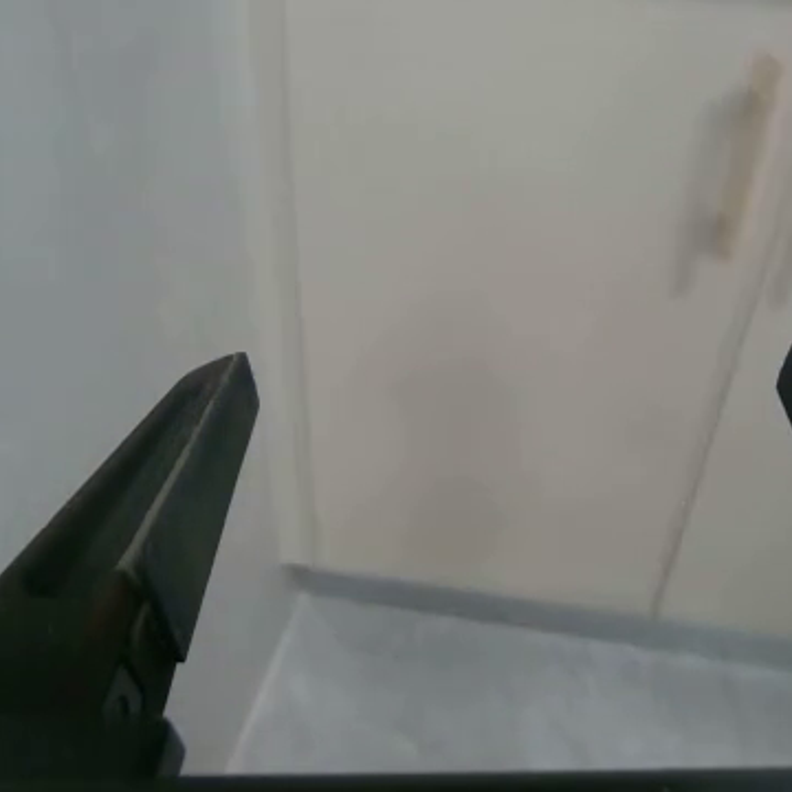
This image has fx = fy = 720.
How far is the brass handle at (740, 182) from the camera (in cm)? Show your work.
Actual span ≈ 14.6 cm
Opposite edges: (724, 256), (769, 56)
Span in pixels = sqrt((769 - 724)^2 + (256 - 56)^2) = 205 px
Distance = focal length * actual span / span in pixels = 720 * 14.6 / 205 = 51.3 cm
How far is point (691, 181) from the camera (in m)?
0.549
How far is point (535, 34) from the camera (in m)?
0.505
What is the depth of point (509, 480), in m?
0.726
